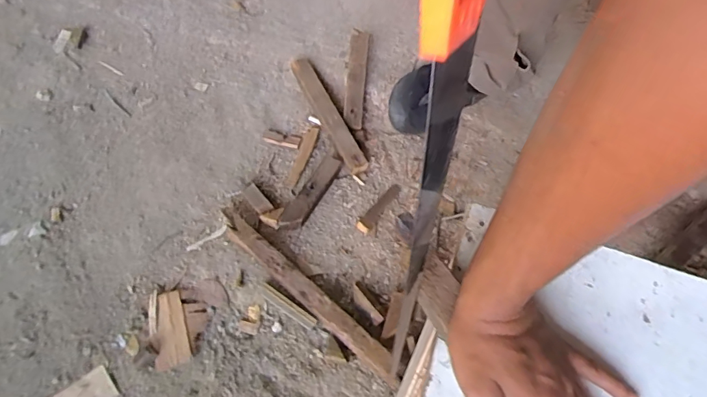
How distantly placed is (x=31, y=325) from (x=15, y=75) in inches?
16.86

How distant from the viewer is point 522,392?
290 millimetres

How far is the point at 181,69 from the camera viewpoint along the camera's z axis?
794 millimetres

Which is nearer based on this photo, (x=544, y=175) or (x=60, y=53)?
(x=544, y=175)

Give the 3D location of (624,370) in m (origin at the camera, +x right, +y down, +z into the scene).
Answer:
(0.207, 0.131, 0.350)

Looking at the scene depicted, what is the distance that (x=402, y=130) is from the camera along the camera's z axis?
2.460 ft

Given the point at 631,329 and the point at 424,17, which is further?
the point at 631,329

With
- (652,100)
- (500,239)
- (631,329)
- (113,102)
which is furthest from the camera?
(113,102)

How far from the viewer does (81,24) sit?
834 mm

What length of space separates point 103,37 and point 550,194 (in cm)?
87.2

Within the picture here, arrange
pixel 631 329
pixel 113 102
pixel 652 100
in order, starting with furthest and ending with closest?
pixel 113 102, pixel 631 329, pixel 652 100

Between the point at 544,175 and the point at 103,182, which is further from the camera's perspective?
the point at 103,182

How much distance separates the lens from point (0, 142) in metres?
0.71

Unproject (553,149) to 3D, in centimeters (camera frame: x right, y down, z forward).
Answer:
(8.5, -2.1, 19.5)

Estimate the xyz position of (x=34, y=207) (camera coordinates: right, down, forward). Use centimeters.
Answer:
(-46.5, 1.4, 66.8)

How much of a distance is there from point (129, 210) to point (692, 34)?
692 mm

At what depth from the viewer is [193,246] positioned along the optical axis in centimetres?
65.1

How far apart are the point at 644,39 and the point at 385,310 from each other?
519mm

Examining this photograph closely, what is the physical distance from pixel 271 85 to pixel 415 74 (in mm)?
247

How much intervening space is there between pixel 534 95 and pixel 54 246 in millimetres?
785

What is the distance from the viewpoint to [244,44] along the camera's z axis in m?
0.82

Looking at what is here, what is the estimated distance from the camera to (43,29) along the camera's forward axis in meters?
0.82

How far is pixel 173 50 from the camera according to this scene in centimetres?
81.3
